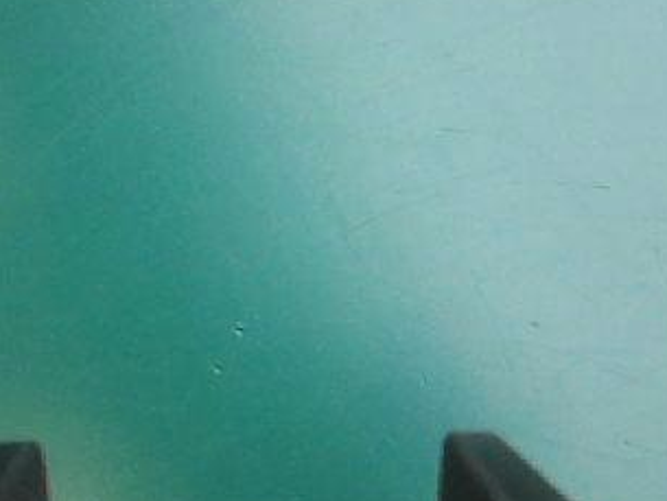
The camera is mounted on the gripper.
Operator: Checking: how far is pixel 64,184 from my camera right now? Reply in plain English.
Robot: It's 346 mm away.
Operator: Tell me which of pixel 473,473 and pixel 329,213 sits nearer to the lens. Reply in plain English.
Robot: It's pixel 473,473.
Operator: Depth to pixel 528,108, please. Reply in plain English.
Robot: Close to 340 mm.
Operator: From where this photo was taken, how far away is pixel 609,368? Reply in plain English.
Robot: I'd say 329 mm.
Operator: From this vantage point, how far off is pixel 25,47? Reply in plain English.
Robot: That's 353 mm.
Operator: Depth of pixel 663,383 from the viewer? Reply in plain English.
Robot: It's about 327 mm away.
